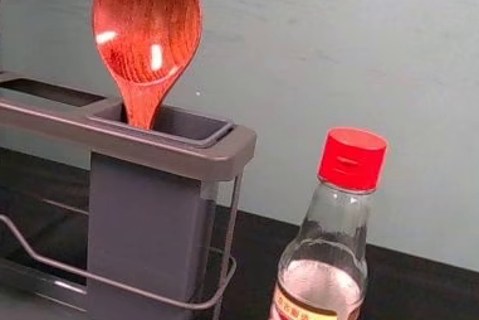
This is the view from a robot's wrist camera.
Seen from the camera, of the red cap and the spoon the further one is the spoon.
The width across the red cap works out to 0.028 m.
